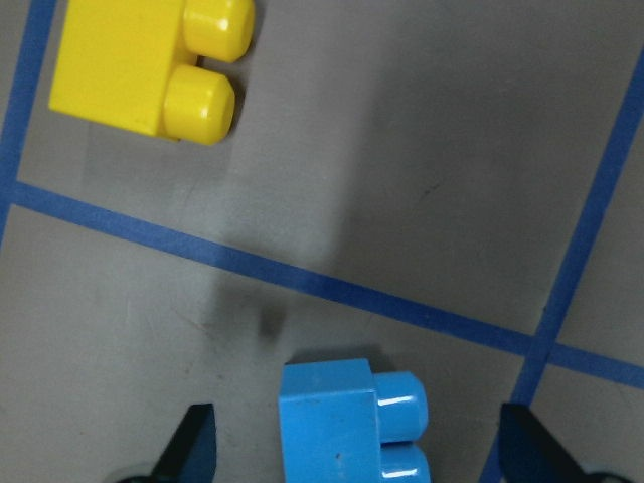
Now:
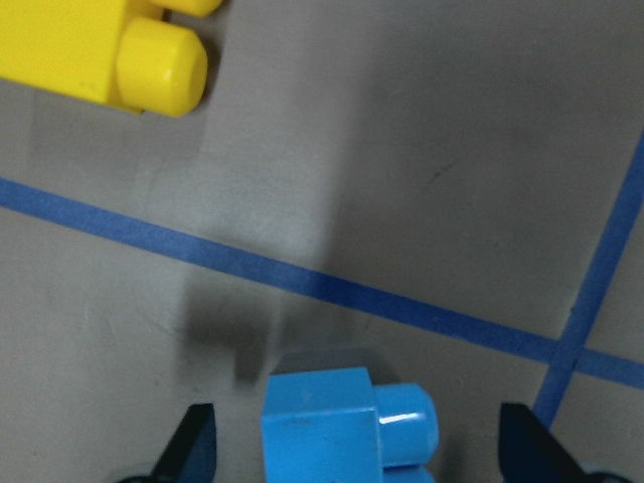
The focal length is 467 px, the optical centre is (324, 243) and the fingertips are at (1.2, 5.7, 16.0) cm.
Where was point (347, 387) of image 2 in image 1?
[351, 374]
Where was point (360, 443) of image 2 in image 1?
[361, 420]
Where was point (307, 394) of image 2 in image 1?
[316, 380]
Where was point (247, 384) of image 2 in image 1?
[264, 373]
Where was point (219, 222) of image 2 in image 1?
[243, 233]
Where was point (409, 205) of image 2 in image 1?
[403, 219]
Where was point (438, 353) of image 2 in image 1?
[429, 346]
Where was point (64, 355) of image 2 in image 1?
[109, 347]
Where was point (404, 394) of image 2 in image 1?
[399, 381]
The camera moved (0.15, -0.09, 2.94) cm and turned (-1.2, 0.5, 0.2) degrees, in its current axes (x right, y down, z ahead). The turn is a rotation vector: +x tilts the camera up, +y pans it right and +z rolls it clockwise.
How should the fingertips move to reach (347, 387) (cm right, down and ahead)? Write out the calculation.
In image 1: (351, 374)
Lens distortion: small
Without the rotation = (351, 374) rotated by (1.2, -0.5, -0.2) degrees = (347, 363)
Parallax in y = 363 − 387 = -24 px
Pixels from centre = 363 − 243 = 120 px
Depth = (focal length × move down − pixels from centre × move ahead) ÷ parallax = (467 × (-0.09) − 120 × 2.94) ÷ (-24) = (-42.03 − 352.8) ÷ (-24) = -394.83 ÷ (-24) = 16.5 cm
Right of the camera = (x − centre x) × depth ÷ focal length = (347 − 324) × 16.5 ÷ 467 = 0.8 cm
Down from the camera = (y − centre y) × depth ÷ focal length = (387 − 243) × 16.5 ÷ 467 = 5.1 cm
From the fingertips = (right, down, depth) − fingertips = (0.8, 5.1, 16.5) − (1.2, 5.7, 16.0) = (-0.4, -0.6, 0.5) cm
If I closed now, would that point be between the fingertips? maybe
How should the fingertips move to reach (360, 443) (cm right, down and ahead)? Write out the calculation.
In image 1: (361, 420)
Lens distortion: small
Without the rotation = (361, 420) rotated by (1.2, -0.5, -0.2) degrees = (357, 409)
Parallax in y = 409 − 443 = -34 px
Pixels from centre = 409 − 243 = 166 px
Depth = (focal length × move down − pixels from centre × move ahead) ÷ parallax = (467 × (-0.09) − 166 × 2.94) ÷ (-34) = (-42.03 − 488.04) ÷ (-34) = -530.07 ÷ (-34) = 15.6 cm
Right of the camera = (x − centre x) × depth ÷ focal length = (360 − 324) × 15.6 ÷ 467 = 1.2 cm
Down from the camera = (y − centre y) × depth ÷ focal length = (443 − 243) × 15.6 ÷ 467 = 6.7 cm
From the fingertips = (right, down, depth) − fingertips = (1.2, 6.7, 15.6) − (1.2, 5.7, 16.0) = (0.0, 1.0, -0.4) cm
If I closed now, would that point be between the fingertips? yes
